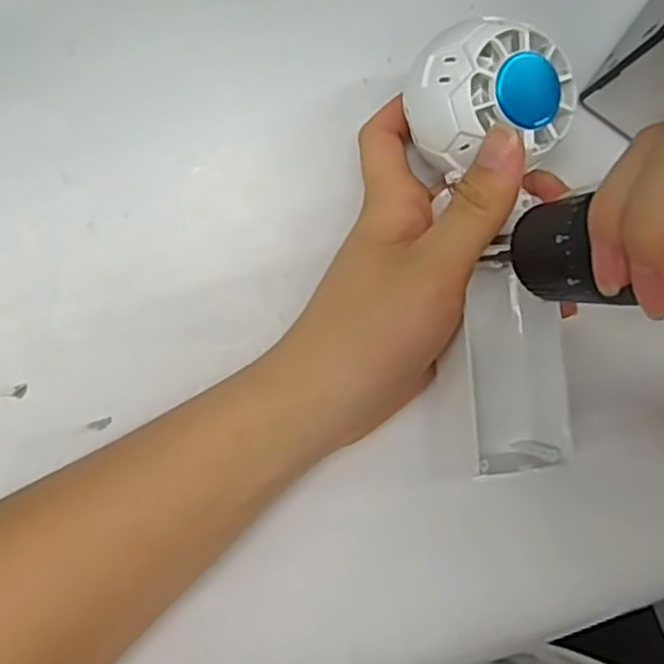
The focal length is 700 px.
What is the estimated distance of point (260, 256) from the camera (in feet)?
1.012

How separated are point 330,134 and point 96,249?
0.118 metres

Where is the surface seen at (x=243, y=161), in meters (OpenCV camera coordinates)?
(-0.041, -0.079, 0.311)

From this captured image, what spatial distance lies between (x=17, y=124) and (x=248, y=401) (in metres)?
0.171

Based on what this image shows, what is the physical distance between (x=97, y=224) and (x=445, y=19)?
19.0 centimetres

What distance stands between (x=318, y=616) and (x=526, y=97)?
217 millimetres

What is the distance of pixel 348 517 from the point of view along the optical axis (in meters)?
0.302

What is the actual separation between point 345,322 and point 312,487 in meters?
0.082

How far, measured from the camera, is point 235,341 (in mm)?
310

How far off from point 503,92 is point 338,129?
8.9 cm

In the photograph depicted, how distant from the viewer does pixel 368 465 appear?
303 mm

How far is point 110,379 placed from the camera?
1.008 feet

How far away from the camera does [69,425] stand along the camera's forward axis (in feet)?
0.998

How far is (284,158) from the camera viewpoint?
31.2 cm

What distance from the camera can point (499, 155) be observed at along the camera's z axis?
0.791 feet

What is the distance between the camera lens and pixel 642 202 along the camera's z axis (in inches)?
6.74

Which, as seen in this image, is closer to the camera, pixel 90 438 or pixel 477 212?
pixel 477 212

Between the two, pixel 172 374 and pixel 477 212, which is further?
pixel 172 374

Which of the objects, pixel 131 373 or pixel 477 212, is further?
pixel 131 373

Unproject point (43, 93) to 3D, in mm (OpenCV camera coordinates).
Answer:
(-134, -111, 302)

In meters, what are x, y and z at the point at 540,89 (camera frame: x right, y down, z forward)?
(0.076, -0.090, 0.253)
